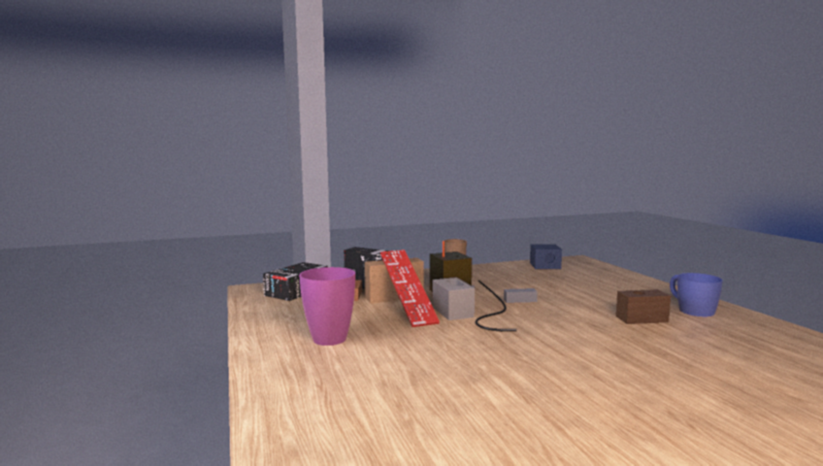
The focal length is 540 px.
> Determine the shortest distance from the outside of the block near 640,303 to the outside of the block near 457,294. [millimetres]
251 mm
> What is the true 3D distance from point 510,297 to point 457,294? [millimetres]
149 mm
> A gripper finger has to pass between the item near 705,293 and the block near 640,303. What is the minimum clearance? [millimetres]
49 mm
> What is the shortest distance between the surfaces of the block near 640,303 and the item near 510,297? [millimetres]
149 mm
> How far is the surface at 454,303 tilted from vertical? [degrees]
0°
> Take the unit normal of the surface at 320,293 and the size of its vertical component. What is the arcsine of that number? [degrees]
3°
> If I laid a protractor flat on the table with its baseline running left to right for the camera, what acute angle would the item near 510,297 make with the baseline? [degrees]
5°
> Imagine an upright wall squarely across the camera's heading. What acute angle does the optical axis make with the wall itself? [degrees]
80°
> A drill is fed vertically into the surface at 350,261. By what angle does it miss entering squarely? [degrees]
90°
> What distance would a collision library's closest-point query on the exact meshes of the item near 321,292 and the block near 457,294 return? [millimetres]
174 mm
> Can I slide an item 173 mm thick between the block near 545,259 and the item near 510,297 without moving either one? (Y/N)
Y
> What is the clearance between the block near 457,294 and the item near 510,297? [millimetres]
95 mm
